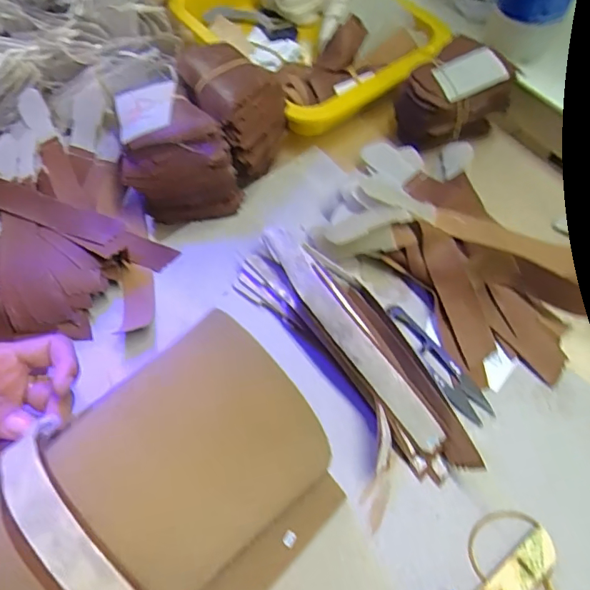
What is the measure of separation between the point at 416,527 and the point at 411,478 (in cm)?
2.9

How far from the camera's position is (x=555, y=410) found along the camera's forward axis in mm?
325

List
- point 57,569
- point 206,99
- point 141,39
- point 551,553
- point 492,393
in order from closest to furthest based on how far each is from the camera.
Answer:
1. point 57,569
2. point 551,553
3. point 492,393
4. point 206,99
5. point 141,39

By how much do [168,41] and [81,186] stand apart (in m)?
0.16

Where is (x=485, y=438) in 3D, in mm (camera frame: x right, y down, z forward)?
(129, 97, 319)

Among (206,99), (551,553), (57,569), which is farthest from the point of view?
(206,99)

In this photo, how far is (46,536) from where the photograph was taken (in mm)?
180

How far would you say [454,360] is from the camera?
1.120 feet

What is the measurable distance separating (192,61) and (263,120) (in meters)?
0.09

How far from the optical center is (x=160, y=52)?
1.391 feet

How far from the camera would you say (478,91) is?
0.40 metres

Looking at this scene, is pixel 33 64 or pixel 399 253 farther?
pixel 33 64

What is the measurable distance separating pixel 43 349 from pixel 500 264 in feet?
1.03

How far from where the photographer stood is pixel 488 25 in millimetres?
458

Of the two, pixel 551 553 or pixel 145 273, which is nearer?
pixel 551 553

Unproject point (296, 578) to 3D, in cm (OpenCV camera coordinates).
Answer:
(0.1, 17.1, 28.4)

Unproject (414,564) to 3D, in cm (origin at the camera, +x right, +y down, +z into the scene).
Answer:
(7.3, 16.4, 28.6)

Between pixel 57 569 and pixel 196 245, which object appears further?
pixel 196 245

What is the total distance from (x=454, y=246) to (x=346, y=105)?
0.17 meters

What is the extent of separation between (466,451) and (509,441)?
47 mm

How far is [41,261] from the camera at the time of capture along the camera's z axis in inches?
13.96

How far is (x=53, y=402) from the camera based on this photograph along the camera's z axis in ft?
0.97

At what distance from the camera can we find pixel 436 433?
30.0cm
